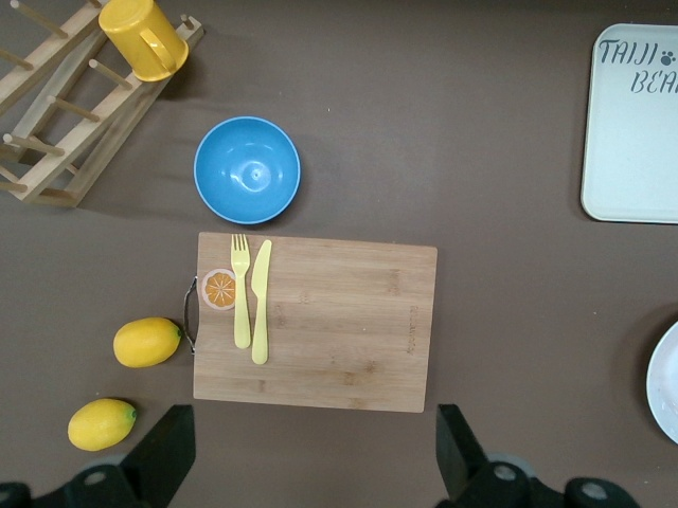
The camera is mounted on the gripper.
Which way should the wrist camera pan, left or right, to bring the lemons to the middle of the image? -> left
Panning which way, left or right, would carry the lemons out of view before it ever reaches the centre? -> right
